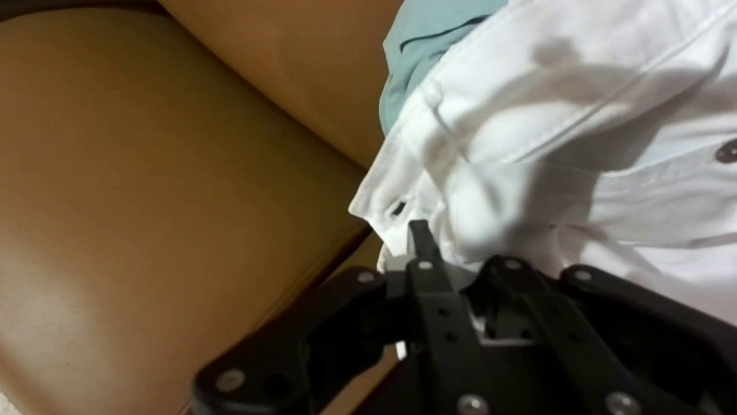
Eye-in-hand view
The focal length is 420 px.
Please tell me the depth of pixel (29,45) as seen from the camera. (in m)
0.55 m from the camera.
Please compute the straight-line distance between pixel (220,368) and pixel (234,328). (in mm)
I get 388 mm.
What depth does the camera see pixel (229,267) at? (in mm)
Approximately 473 mm.
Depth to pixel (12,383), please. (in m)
I'd say 0.42 m.
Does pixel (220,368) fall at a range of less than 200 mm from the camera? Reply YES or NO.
YES
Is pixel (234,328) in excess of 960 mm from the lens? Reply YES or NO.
NO
